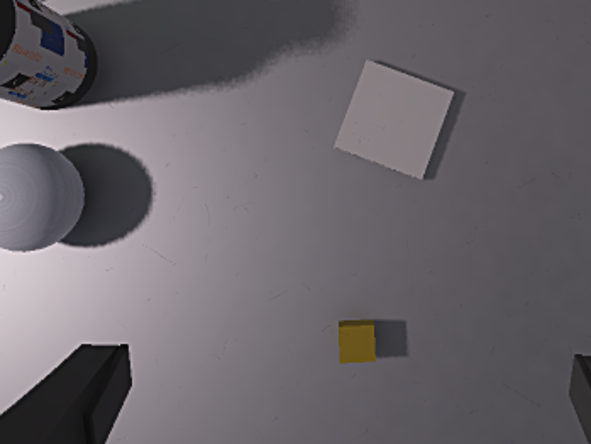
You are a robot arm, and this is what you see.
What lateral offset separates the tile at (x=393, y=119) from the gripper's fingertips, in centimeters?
2.0 cm to the right

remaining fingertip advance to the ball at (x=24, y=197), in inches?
about 8.7 in

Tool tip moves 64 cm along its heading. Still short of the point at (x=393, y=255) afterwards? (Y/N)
N

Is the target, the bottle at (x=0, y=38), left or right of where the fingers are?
left

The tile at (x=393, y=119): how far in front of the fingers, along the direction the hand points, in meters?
about 0.281 m

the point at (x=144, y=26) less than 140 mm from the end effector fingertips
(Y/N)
N

